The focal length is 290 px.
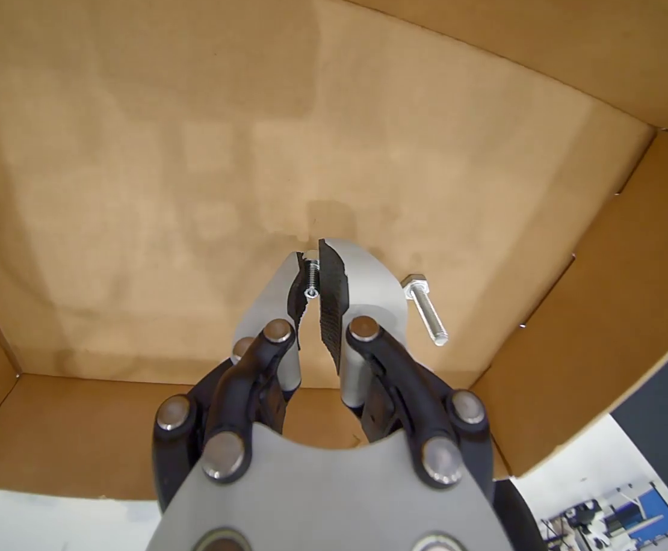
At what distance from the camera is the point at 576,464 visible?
356.8cm

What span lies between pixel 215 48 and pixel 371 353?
108 millimetres

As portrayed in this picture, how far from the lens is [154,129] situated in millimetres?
100

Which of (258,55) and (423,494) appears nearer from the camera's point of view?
(423,494)

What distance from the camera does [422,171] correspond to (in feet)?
0.40

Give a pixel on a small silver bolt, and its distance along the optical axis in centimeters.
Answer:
(310,281), 12.5 centimeters

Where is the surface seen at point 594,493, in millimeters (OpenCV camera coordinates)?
(4246, 3588, 4368)

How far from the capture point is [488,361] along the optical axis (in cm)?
21.3

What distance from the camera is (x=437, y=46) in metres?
0.09

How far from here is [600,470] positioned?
12.674ft

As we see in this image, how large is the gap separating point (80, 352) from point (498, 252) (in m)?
0.23

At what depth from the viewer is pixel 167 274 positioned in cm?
13.7

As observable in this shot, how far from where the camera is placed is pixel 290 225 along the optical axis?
0.426 feet

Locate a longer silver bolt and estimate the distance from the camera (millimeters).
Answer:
[425,310], 143 millimeters

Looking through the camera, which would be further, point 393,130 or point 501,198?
point 501,198

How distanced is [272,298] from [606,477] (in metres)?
6.51

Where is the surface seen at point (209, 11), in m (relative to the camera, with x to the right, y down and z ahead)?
(-0.039, -0.082, 0.082)

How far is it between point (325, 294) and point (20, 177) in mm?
126

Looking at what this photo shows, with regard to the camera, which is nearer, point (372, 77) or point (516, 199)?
point (372, 77)
